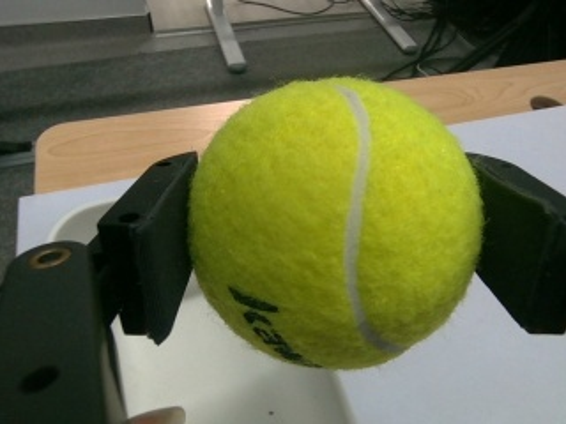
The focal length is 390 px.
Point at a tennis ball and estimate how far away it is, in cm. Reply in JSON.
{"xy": [336, 202], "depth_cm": 5.8}
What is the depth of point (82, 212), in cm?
17.5
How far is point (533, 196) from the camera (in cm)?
7.8
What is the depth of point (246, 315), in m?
0.068
